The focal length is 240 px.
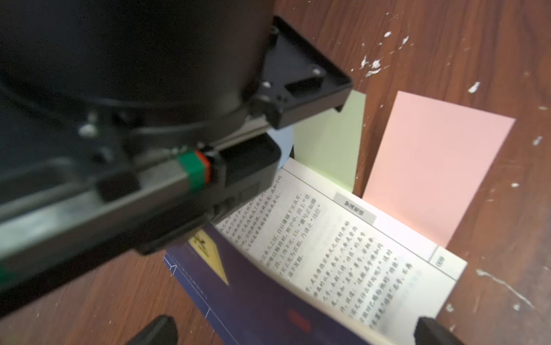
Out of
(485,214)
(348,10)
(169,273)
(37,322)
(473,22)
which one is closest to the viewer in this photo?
(485,214)

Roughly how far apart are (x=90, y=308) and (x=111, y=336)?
4.7 centimetres

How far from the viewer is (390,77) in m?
0.16

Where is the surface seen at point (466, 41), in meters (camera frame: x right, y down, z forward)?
(0.121, -0.078, 0.144)

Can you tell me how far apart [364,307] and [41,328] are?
1.221ft

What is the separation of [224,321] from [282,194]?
0.10m

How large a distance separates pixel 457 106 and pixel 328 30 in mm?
115

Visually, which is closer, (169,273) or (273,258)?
(273,258)

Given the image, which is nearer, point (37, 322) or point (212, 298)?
point (212, 298)

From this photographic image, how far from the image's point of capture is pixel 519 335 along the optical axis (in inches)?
4.00

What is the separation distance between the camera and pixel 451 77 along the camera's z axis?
143 mm

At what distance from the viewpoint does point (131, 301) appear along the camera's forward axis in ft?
0.76

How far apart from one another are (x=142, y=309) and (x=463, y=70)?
0.30 m

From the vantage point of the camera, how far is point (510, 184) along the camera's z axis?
0.12m

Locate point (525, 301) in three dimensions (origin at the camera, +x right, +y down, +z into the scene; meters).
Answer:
(0.119, 0.057, 0.103)

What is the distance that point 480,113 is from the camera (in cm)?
13.1

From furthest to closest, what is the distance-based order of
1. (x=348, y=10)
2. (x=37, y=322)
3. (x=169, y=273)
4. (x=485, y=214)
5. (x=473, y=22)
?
1. (x=37, y=322)
2. (x=169, y=273)
3. (x=348, y=10)
4. (x=473, y=22)
5. (x=485, y=214)

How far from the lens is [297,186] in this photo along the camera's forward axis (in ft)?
0.58

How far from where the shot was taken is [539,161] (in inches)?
4.44

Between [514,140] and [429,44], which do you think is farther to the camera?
[429,44]

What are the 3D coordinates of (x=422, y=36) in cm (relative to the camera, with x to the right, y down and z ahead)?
(10.1, -8.8, 15.9)

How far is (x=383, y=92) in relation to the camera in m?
0.16

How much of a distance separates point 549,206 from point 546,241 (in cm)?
1.6
